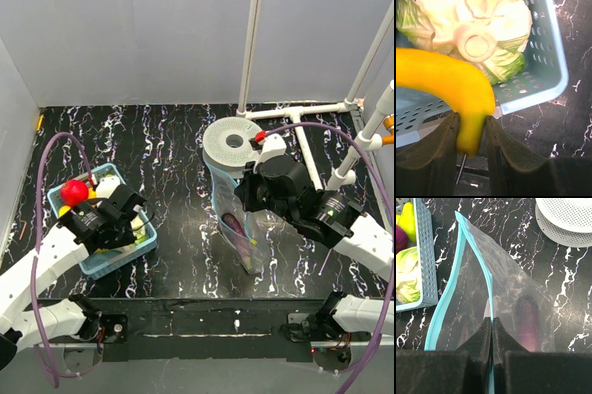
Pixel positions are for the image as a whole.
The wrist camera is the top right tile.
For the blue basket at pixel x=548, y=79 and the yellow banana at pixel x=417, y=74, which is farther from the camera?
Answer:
blue basket
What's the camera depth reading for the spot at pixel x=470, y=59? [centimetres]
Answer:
18.5
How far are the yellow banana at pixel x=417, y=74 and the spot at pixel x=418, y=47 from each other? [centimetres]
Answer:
4.6
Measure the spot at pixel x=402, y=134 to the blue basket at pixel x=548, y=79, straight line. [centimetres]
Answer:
14.8
